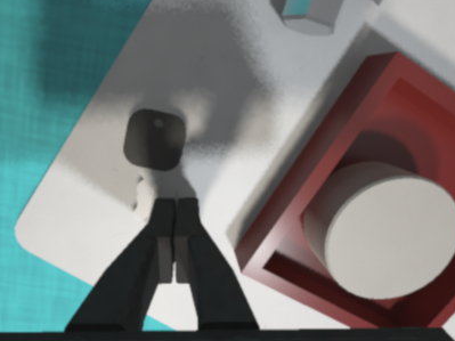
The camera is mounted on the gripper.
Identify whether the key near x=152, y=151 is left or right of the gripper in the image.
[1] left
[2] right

1

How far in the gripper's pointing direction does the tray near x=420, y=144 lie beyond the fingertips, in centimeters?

0.5 cm.

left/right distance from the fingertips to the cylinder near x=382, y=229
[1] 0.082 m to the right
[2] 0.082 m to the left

1

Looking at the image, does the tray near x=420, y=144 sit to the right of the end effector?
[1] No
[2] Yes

2

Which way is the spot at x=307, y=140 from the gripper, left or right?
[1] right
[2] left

1

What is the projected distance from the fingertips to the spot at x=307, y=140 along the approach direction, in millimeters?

6 mm.

